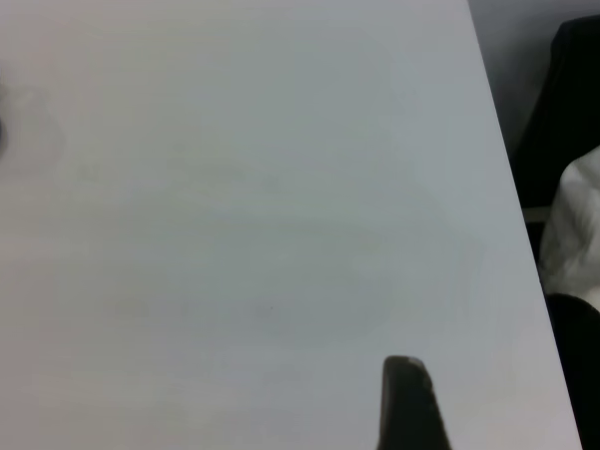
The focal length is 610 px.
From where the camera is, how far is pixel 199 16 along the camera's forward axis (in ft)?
2.20

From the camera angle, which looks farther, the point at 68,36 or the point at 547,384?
the point at 68,36

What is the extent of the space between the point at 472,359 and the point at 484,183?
0.18m

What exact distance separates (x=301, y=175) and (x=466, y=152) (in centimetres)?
17.1

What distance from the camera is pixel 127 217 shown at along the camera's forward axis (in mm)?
532

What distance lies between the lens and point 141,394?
0.46 meters

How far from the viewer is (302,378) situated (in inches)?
18.74

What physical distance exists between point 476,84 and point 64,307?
0.47 metres

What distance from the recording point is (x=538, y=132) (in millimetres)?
864

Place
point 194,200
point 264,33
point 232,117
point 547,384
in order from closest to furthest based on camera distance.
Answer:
point 547,384 → point 194,200 → point 232,117 → point 264,33

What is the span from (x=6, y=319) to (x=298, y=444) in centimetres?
24.5

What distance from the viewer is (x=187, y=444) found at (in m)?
0.44

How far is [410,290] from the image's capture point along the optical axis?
52.7cm

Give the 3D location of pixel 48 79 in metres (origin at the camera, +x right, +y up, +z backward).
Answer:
(-0.248, 0.144, -0.601)

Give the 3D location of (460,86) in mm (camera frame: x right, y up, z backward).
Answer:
(173, 149, -662)

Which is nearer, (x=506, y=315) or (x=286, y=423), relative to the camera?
(x=286, y=423)

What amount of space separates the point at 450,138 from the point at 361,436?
0.32 metres

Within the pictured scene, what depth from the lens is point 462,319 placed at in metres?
0.52

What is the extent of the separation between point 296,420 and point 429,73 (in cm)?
40.2

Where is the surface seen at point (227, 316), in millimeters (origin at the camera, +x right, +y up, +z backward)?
(-60, -75, -495)

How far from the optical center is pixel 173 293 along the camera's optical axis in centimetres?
50.0

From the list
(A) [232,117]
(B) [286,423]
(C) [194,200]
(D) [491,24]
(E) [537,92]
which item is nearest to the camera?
(B) [286,423]

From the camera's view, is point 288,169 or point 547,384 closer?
point 547,384
